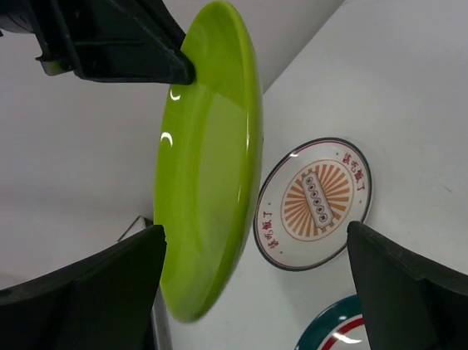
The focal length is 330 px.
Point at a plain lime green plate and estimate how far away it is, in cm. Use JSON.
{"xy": [208, 177], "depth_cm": 18.4}
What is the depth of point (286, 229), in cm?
43.1
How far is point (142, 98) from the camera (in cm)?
59.9
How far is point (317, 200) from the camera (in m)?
0.42
